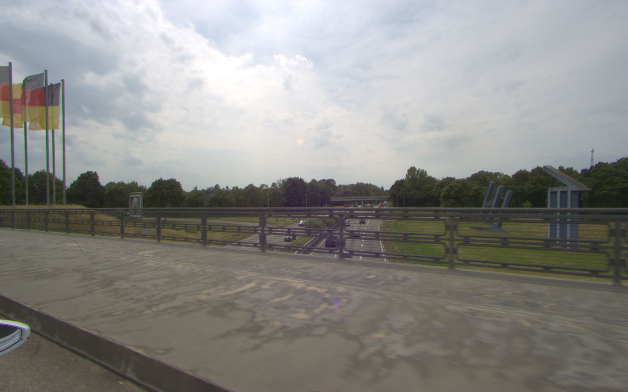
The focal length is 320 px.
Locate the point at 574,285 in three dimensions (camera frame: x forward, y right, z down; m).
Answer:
(31.49, 25.53, 7.88)

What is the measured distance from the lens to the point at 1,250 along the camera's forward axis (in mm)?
9062

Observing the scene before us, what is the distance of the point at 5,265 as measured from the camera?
23.0ft

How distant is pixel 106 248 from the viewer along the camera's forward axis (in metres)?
9.15

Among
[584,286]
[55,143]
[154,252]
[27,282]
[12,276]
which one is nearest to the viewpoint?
[27,282]

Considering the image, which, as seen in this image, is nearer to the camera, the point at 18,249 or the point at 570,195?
the point at 18,249

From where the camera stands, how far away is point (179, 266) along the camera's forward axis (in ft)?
21.8

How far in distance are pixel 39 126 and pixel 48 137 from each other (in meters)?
6.92

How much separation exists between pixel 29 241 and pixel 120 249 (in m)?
4.74

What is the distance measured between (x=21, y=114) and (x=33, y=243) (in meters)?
54.8

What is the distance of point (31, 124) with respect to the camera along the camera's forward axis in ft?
162

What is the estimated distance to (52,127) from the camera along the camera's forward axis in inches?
1899

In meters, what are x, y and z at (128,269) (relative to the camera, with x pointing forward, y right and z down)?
(6.33, -3.66, 1.28)

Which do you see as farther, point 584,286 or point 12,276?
point 584,286

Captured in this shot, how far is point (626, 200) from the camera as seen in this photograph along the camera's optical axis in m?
79.9

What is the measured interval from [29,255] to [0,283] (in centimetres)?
337

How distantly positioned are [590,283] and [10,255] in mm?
43443

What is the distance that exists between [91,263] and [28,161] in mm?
58930

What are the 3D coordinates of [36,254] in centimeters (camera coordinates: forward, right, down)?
(824, -714, 130)

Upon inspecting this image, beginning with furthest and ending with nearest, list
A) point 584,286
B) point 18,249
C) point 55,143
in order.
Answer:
point 55,143 → point 584,286 → point 18,249

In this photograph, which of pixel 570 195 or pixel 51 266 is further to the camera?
pixel 570 195

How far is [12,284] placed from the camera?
5.37 meters

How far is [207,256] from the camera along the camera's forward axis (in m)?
7.64
